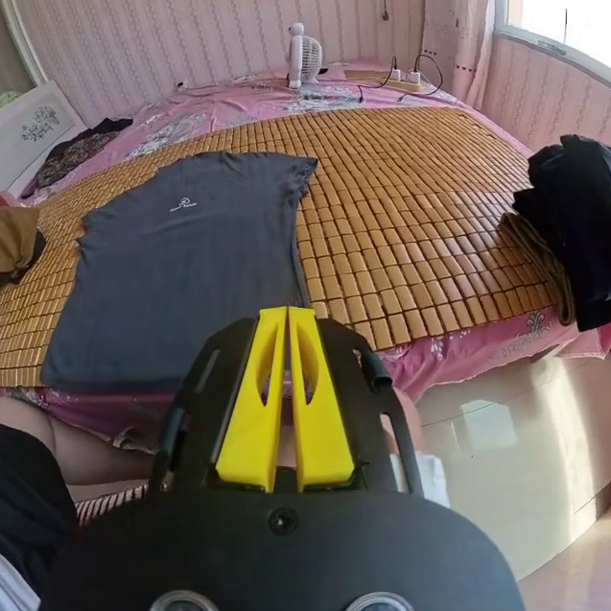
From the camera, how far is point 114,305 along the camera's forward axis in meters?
0.398

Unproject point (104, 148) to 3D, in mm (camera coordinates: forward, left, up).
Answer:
(962, 983, 793)

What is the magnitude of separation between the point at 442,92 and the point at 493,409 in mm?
1333

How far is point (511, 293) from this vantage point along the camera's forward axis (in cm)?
35.3

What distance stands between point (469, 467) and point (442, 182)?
0.804 metres

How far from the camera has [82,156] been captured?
91.6cm

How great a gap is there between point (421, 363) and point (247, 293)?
271mm

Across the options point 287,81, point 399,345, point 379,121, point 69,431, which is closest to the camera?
point 399,345

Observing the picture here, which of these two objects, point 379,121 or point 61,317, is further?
point 379,121

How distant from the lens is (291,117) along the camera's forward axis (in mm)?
788

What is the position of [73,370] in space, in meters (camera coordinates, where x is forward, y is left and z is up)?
(0.333, 0.383, -0.108)

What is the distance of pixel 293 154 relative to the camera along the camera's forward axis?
623mm

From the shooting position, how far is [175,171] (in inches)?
25.36

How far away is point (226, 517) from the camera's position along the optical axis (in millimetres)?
43

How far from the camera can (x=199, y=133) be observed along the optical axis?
31.95 inches

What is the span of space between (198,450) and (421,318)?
13.64 inches

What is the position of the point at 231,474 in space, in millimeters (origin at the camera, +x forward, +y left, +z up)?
(56, 17, -41)

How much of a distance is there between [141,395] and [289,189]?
18.12 inches

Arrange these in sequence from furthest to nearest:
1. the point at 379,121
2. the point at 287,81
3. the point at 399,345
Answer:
1. the point at 287,81
2. the point at 379,121
3. the point at 399,345

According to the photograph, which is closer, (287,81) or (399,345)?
(399,345)

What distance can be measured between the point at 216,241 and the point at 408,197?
14.92 inches

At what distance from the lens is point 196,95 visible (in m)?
1.214

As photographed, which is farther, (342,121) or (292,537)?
(342,121)
